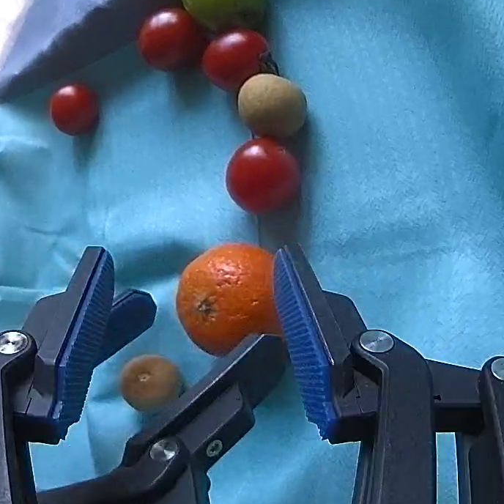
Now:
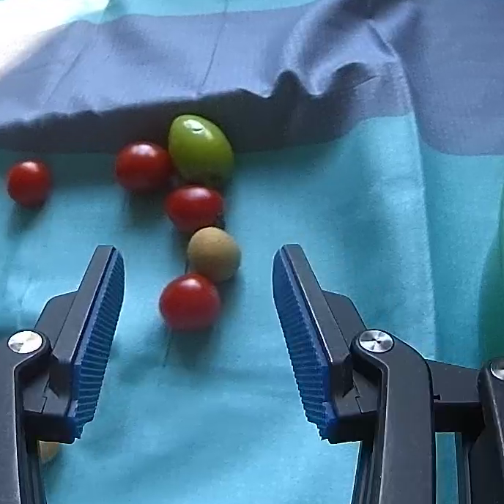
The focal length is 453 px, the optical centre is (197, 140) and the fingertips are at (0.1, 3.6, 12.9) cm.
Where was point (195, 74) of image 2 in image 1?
out of view
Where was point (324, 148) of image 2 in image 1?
out of view
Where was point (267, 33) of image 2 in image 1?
out of view
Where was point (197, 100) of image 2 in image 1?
out of view
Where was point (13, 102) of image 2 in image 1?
[38, 37]
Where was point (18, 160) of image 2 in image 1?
[54, 91]
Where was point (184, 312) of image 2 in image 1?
[258, 190]
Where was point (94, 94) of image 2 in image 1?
out of view
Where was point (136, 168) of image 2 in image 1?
[161, 42]
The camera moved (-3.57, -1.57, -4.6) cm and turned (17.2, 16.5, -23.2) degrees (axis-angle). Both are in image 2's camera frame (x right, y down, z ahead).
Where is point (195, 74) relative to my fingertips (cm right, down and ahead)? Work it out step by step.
Match in image 1: out of view, so can't triangulate
Depth ≈ 28.8 cm
Right of the camera = (x - centre x) · depth / focal length = (195 - 197) · 28.8 / 453 = -0.1 cm
Down from the camera = (y - centre y) · depth / focal length = (74 - 140) · 28.8 / 453 = -4.2 cm
Offset = (right, down, depth) - fingertips = (-0.1, -4.2, 28.8) - (0.1, 3.6, 12.9) = (-0.2, -7.8, 15.9) cm
Is that point where the fingertips would close? no
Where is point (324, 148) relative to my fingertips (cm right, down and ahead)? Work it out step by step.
Match in image 1: out of view, so can't triangulate
Depth ≈ 24.5 cm
Right of the camera = (x - centre x) · depth / focal length = (324 - 197) · 24.5 / 453 = 6.9 cm
Down from the camera = (y - centre y) · depth / focal length = (148 - 140) · 24.5 / 453 = 0.4 cm
Offset = (right, down, depth) - fingertips = (6.9, 0.4, 24.5) - (0.1, 3.6, 12.9) = (6.8, -3.2, 11.6) cm
Is that point where the fingertips would close? no
